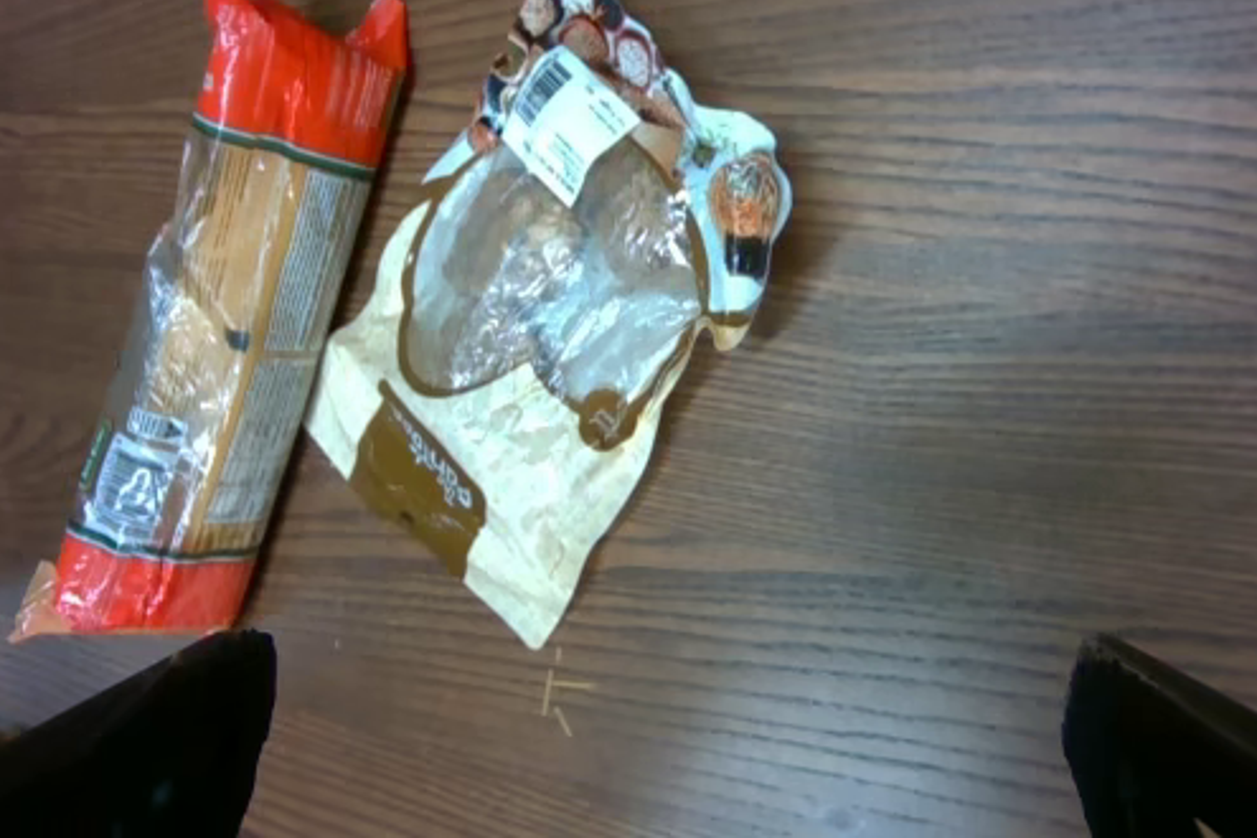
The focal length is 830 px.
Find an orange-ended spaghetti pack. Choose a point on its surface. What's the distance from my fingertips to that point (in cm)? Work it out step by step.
Where the fingertips would meet: at (661, 679), depth ≈ 9.5 cm
Orange-ended spaghetti pack: at (148, 572), depth ≈ 34.6 cm
Forward = object depth - fingertip depth = 34.6 - 9.5 = 25.1 cm
Right of the fingertips ≈ -21.8 cm
Down from the fingertips ≈ 4.8 cm
Distance = √(forward² + right² + down²) = √(25.1² + (-21.8)² + 4.8²) = 33.6 cm
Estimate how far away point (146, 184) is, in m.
0.40
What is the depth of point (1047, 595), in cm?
26.1
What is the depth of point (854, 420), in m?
0.28
